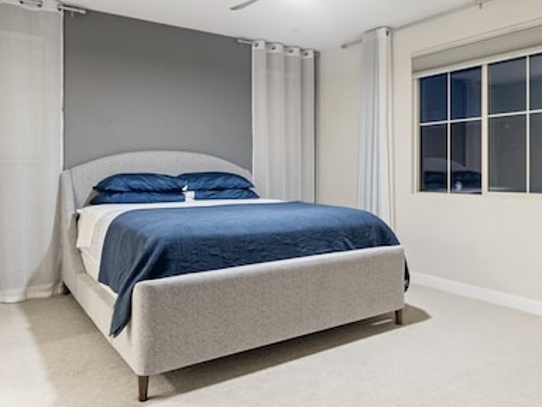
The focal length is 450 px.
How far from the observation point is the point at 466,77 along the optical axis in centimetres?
393

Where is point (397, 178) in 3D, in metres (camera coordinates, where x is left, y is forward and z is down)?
(-1.24, 4.40, -0.25)

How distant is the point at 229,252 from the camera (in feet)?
7.85

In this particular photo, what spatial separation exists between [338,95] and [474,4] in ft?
5.78

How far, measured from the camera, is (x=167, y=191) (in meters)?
3.92

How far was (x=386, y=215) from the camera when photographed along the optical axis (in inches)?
173

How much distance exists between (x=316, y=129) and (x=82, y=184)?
9.20ft

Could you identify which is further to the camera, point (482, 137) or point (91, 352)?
point (482, 137)

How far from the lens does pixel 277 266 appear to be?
8.22 ft

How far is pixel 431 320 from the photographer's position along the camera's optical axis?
323 cm

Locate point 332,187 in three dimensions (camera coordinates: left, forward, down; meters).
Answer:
(-0.72, 5.27, -0.20)

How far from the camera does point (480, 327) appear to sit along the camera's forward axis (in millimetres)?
3089

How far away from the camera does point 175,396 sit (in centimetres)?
215

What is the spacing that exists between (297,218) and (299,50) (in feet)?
9.88

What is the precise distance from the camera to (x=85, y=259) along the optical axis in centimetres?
326

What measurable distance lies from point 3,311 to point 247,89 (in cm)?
308

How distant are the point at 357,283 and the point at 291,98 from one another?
2.86m

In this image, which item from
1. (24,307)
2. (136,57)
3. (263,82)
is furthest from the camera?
(263,82)

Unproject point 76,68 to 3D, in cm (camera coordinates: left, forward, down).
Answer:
(170, 381, -118)

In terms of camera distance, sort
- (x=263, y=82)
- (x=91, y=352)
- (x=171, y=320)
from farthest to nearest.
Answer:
(x=263, y=82), (x=91, y=352), (x=171, y=320)

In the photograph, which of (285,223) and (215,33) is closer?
(285,223)

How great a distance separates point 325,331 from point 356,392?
32.6 inches

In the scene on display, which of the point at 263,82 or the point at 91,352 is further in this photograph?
the point at 263,82
